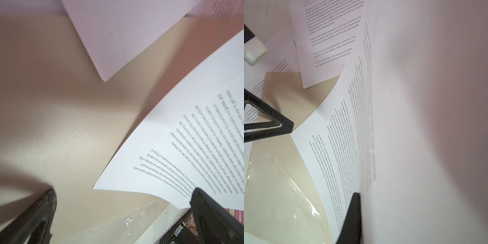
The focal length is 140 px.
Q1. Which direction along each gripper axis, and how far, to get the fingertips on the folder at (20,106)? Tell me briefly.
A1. Approximately 4.7 cm left, 6.4 cm up and 0.0 cm forward.

